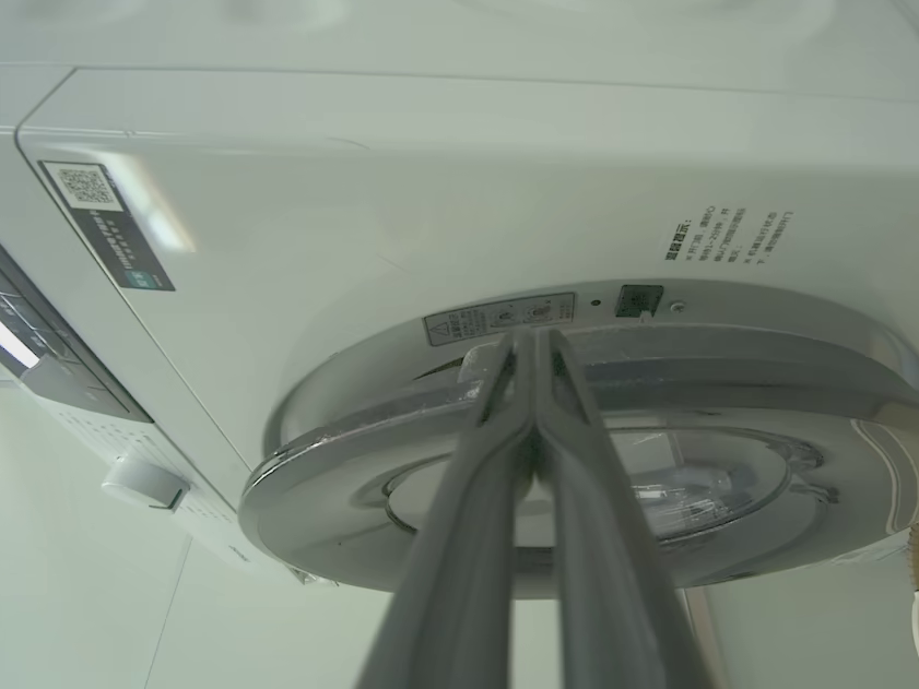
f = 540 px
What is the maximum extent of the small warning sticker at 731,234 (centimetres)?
4.7

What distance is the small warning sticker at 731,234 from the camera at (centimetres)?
21.7

